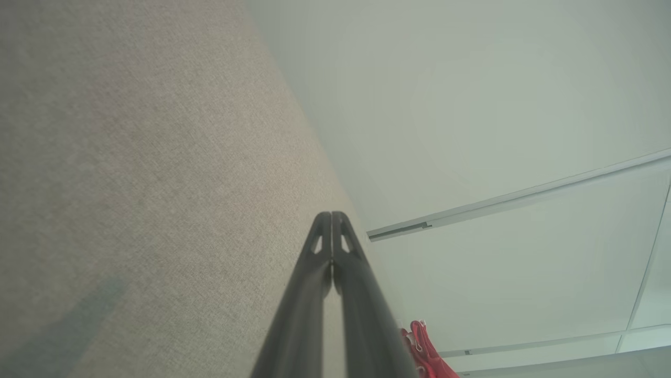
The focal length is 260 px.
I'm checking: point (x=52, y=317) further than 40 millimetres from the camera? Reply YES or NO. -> YES.
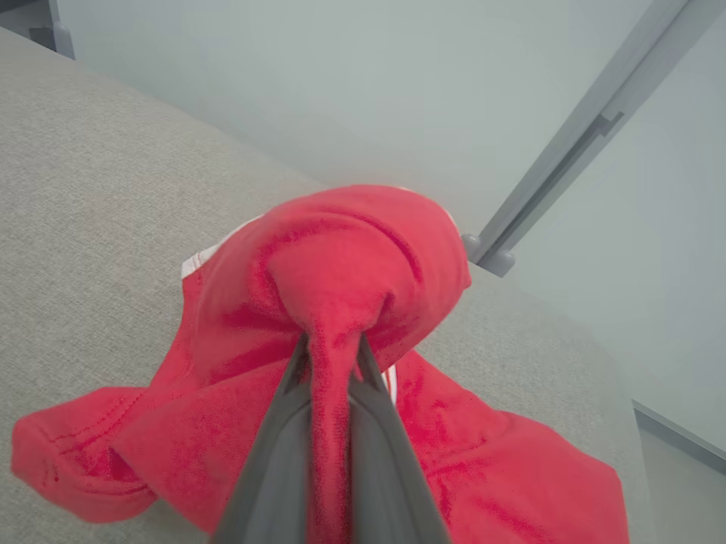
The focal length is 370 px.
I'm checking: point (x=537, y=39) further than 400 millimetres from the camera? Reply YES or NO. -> YES.
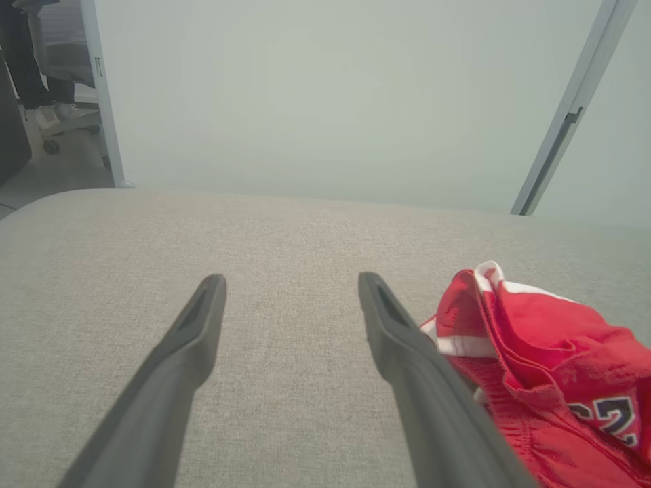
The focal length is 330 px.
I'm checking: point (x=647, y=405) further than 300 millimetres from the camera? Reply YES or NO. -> NO.
